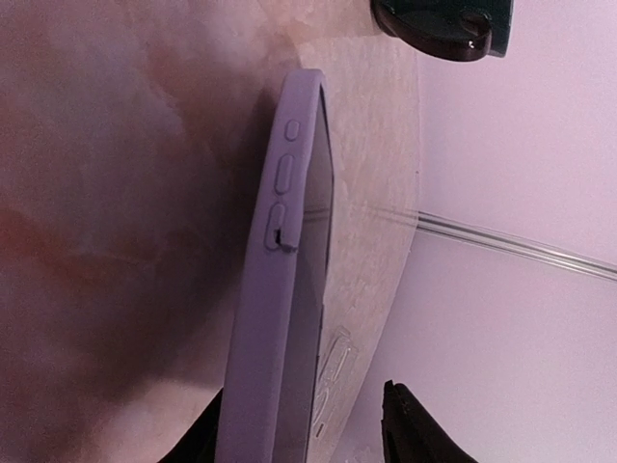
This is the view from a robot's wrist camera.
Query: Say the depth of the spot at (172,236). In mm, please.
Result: 91 mm
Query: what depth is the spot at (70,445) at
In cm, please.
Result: 6.4 cm
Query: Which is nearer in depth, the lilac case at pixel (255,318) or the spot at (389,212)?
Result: the lilac case at pixel (255,318)
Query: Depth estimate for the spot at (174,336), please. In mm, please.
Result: 100 mm
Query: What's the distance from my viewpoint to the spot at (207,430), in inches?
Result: 2.7 in
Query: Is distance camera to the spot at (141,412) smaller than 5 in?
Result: yes
